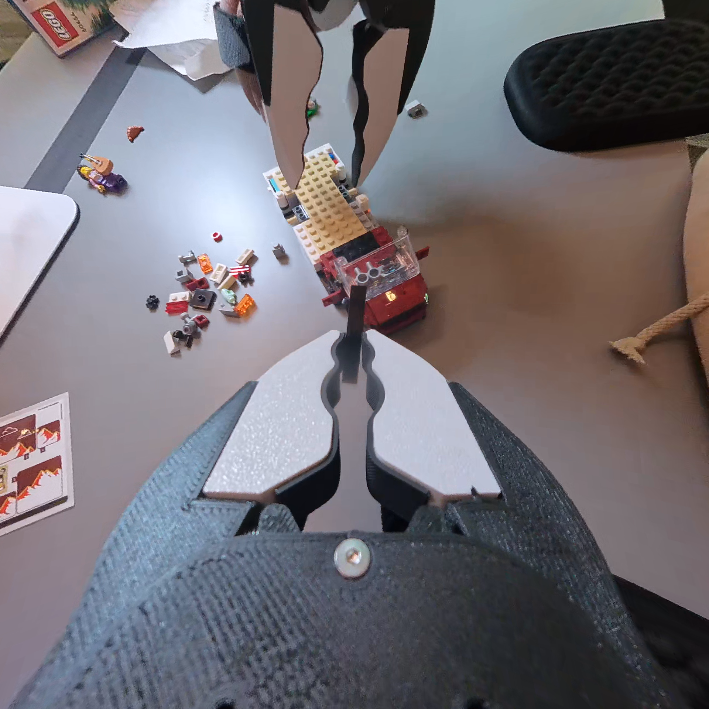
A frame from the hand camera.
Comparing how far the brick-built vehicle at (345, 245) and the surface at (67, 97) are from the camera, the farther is the surface at (67, 97).
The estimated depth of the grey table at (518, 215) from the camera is 24cm.
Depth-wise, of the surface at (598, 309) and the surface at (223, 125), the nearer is the surface at (598, 309).
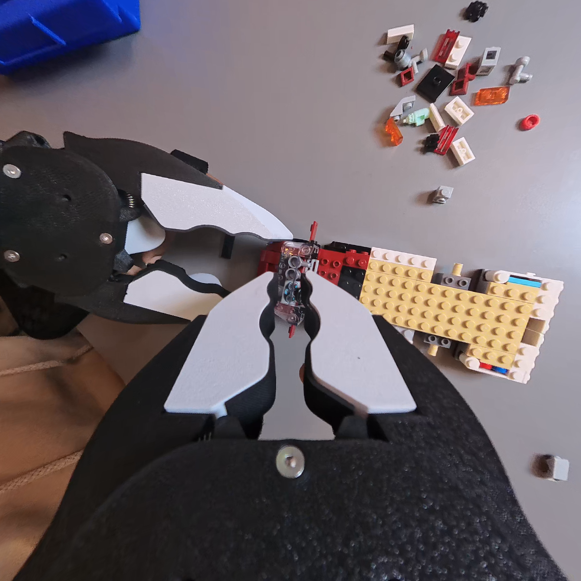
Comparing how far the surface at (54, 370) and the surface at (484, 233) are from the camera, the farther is the surface at (54, 370).
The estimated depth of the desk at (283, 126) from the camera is 19cm.
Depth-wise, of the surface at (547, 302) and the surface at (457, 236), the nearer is the surface at (547, 302).
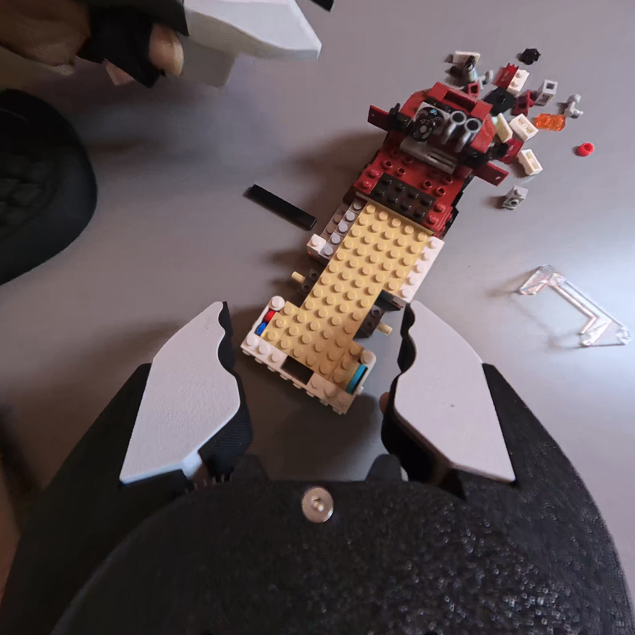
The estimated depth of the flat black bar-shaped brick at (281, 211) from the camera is 17cm.
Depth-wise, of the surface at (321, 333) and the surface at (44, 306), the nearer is the surface at (321, 333).
